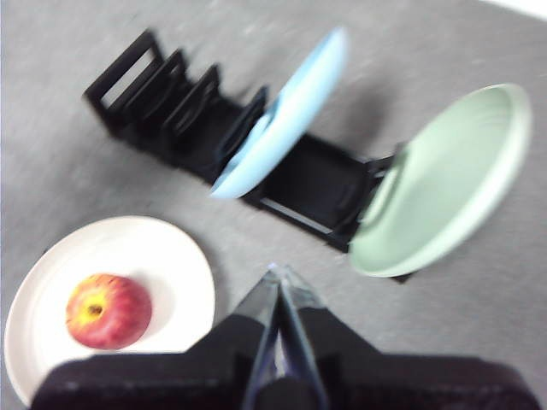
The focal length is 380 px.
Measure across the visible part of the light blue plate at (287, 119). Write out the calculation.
Physical size ~ 17.1 cm
Edge pixels: (226, 197), (347, 41)
Size in the image = sqrt((347 - 226)**2 + (197 - 41)**2) = 197 px
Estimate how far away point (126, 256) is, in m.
0.433
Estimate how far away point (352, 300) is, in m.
0.405
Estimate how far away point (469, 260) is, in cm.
42.0
